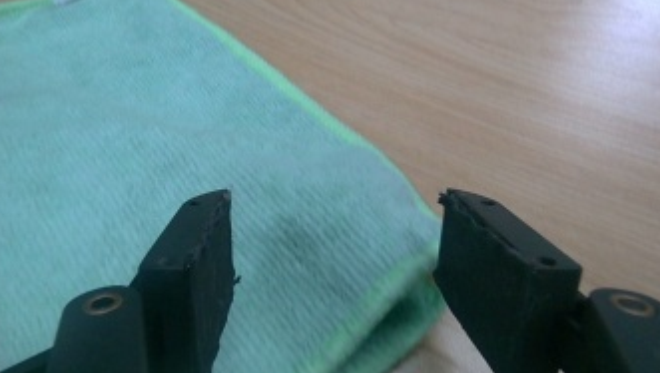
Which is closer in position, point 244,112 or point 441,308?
point 441,308

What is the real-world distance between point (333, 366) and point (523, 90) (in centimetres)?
13.4

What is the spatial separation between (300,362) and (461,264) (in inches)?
1.71

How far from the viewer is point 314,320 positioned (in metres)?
0.10

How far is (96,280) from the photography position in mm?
107

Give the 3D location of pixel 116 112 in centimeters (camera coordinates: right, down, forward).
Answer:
(-8.5, -2.9, 16.7)

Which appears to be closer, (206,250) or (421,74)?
(206,250)

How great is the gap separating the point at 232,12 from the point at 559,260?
0.657 ft

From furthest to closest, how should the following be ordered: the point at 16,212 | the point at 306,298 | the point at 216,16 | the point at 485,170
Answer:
the point at 216,16
the point at 485,170
the point at 16,212
the point at 306,298

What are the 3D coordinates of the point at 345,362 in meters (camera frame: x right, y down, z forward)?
(0.004, 0.046, 0.114)

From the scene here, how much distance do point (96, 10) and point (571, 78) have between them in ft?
0.75

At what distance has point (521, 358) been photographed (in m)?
0.07

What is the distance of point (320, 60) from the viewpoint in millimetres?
195

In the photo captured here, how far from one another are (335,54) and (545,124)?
0.298 ft

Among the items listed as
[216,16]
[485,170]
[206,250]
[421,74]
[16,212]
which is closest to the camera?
[206,250]

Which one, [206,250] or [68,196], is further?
[68,196]

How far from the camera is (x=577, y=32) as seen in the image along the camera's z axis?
202 mm

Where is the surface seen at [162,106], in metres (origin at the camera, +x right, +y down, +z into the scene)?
(-0.069, -0.033, 0.175)

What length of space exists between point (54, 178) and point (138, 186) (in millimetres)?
31

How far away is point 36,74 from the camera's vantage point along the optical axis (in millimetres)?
188

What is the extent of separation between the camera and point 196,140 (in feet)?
0.50

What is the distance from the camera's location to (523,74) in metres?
0.19

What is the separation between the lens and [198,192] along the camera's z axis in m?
0.13
